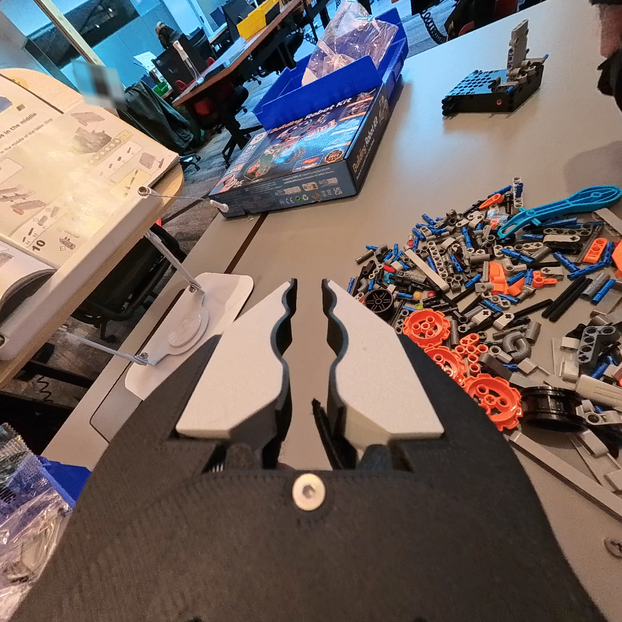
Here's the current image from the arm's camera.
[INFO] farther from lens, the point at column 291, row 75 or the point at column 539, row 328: point at column 291, row 75
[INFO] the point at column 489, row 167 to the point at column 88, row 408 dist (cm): 68
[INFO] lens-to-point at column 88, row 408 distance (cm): 42
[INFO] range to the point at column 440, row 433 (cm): 6
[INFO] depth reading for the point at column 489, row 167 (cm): 32
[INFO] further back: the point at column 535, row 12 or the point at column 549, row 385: point at column 535, row 12
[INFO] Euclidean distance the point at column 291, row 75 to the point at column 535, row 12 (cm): 50
